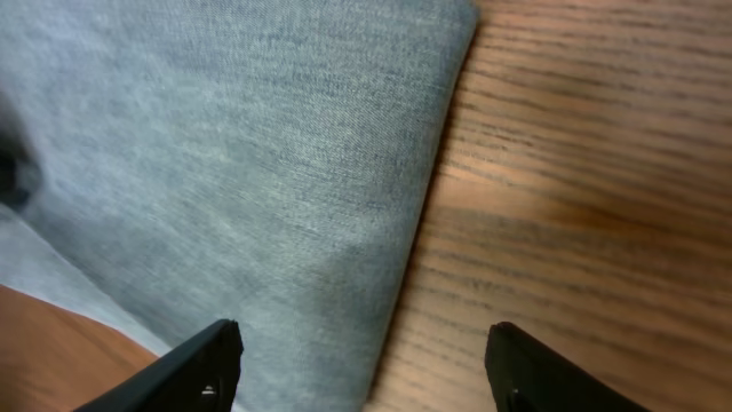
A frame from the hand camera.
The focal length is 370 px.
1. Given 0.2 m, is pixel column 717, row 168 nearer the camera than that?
yep
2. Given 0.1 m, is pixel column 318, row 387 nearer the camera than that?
nope
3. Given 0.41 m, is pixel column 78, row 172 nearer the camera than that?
yep
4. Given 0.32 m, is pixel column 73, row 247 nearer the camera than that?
yep
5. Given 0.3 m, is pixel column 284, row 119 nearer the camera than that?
yep
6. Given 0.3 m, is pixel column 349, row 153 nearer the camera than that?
yep
